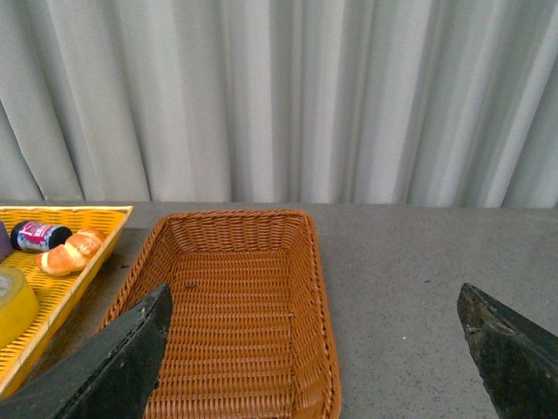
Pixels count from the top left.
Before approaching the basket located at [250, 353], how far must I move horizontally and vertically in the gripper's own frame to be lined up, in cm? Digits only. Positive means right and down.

(-4, 26)

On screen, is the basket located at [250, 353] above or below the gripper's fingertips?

below

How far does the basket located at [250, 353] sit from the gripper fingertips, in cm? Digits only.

33

